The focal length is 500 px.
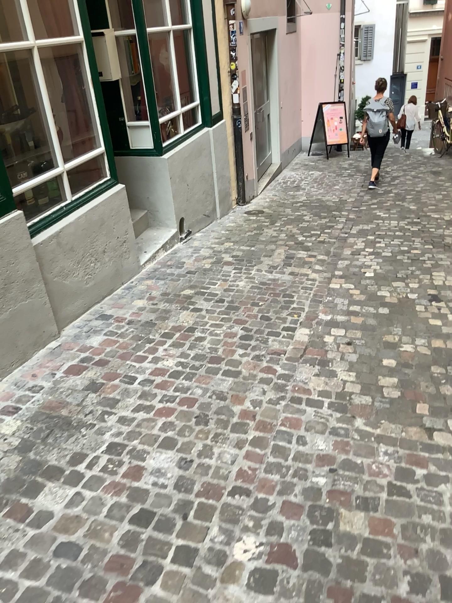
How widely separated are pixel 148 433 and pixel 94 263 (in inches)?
65.0

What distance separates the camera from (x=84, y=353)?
9.82 feet

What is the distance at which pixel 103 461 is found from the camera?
213 centimetres

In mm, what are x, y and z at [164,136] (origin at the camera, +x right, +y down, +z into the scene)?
(-588, -1546, 4895)

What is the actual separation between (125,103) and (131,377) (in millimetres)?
2879

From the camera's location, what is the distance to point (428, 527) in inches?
69.6

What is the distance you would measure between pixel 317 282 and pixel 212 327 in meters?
1.11

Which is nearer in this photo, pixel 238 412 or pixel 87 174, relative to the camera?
pixel 238 412

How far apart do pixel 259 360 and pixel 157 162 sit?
2.63 metres

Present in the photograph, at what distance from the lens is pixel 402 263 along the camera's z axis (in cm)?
428

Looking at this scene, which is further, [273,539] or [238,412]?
[238,412]

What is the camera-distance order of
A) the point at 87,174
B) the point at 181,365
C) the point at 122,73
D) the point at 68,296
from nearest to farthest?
the point at 181,365 → the point at 68,296 → the point at 87,174 → the point at 122,73

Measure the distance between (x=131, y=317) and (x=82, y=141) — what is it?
4.39ft

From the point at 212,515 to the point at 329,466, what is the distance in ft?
1.77

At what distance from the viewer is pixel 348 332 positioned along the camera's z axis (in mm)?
3184

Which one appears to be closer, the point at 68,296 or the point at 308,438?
the point at 308,438

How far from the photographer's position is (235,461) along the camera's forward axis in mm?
2129

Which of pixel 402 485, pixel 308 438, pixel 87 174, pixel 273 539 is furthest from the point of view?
pixel 87 174

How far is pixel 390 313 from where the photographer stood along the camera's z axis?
3404 mm

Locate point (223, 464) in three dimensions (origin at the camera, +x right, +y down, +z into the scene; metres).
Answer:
(-0.01, 0.71, 2.12)

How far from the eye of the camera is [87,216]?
348 centimetres

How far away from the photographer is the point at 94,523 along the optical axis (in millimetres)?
1832

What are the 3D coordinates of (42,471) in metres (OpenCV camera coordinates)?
(-0.76, 0.73, 2.07)
